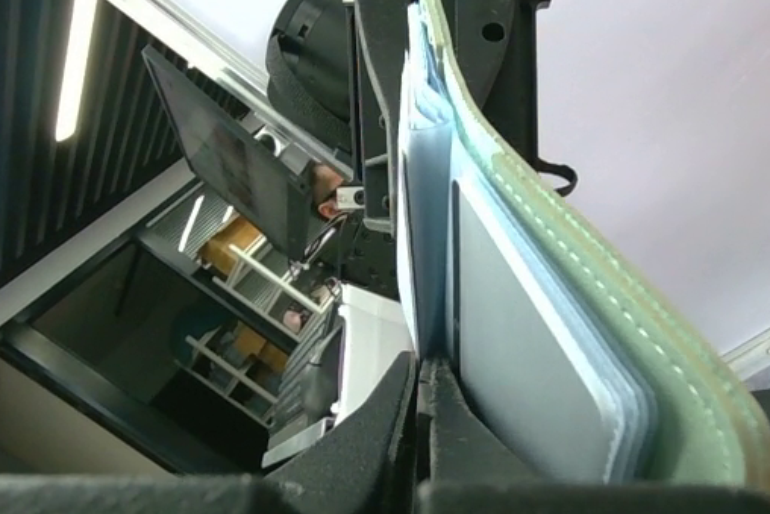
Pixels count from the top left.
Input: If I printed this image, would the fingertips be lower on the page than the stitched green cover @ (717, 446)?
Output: no
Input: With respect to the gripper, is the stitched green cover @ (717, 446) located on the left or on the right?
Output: right
